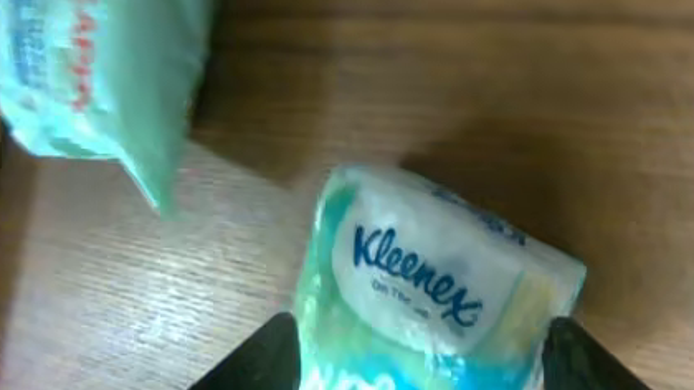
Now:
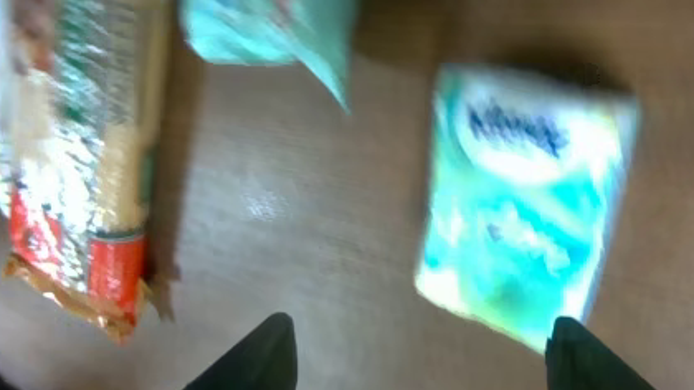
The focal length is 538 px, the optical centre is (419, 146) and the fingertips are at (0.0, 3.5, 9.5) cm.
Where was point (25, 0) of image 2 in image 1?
out of view
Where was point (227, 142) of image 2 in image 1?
[61, 255]
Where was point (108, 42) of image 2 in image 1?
out of view
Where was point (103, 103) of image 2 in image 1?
out of view
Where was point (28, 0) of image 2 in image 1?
out of view
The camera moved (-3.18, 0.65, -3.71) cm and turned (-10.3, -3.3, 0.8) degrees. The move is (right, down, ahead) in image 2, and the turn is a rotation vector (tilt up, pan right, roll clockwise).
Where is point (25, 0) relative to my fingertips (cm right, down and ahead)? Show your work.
Match in image 1: out of view, so can't triangulate
Depth by eye: about 22.7 cm
Right of the camera: about -16.9 cm
Down from the camera: about -6.2 cm
Offset = (right, down, depth) - fingertips = (-16.9, -6.2, 22.7) - (0.0, 3.5, 9.5) = (-16.9, -9.7, 13.2) cm
Would closing now pinch that exact spot? no
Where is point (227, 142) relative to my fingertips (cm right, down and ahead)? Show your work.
Match in image 1: (61, 255)
Lens distortion: small
Without the rotation = (61, 255) rotated by (10.3, 3.3, -0.8) degrees = (111, 159)
Disparity in x = 111 - 227 = -116 px
Pixels from centre = 111 - 419 = -308 px
Depth = (focal length * move right - pixels from centre * move ahead) / disparity = (538 * (-3.18) - (-308) * (-3.71)) / (-116) = (-1710.84 - 1142.68) / (-116) = -2853.52 / (-116) = 24.6 cm
Right of the camera = (x - centre x) * depth / focal length = (227 - 419) * 24.6 / 538 = -8.8 cm
Down from the camera = (y - centre y) * depth / focal length = (142 - 146) * 24.6 / 538 = -0.2 cm
Offset = (right, down, depth) - fingertips = (-8.8, -0.2, 24.6) - (0.0, 3.5, 9.5) = (-8.8, -3.7, 15.1) cm
Would closing now pinch that exact spot? no
